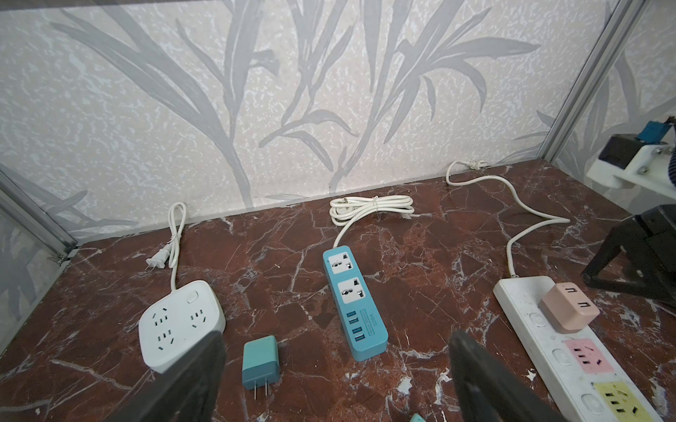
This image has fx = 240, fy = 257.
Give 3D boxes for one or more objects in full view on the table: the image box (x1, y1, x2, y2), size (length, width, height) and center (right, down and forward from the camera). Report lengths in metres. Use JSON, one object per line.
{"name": "teal power adapter", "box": [242, 335, 280, 397], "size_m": [0.047, 0.043, 0.028], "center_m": [-0.096, 0.183, 0.306]}

